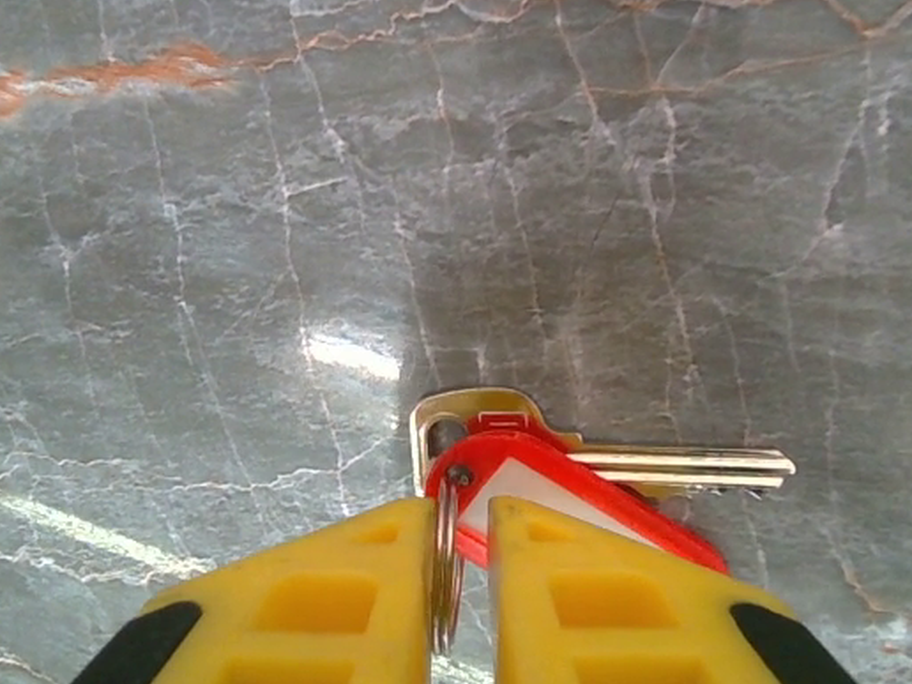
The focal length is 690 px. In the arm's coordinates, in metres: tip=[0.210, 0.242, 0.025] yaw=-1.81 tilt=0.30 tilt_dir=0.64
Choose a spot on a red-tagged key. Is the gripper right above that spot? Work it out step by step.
Red-tagged key: pixel (596, 483)
Spot straight below the gripper: (477, 493)
Error right in the picture: about 0.017 m
Error up in the picture: about 0.003 m
Picture right, in the arm's axes = (cos(yaw), sin(yaw)) = (cos(-1.81), sin(-1.81)) = (-0.237, -0.972)
Picture up, in the arm's axes = (-sin(yaw), cos(yaw)) = (0.972, -0.237)
Move = error right * picture right + error up * picture up = 0.017 * (-0.237, -0.972) + 0.003 * (0.972, -0.237) = (-0.001, -0.017) m
Goal = tip + move = (0.210, 0.242) + (-0.001, -0.017) = (0.209, 0.225) m
Distance to move = sqrt((-0.001)^2 + (-0.017)^2) = 0.017 m
Lined up (within 0.02 m)? 0.017 < 0.02, so yes
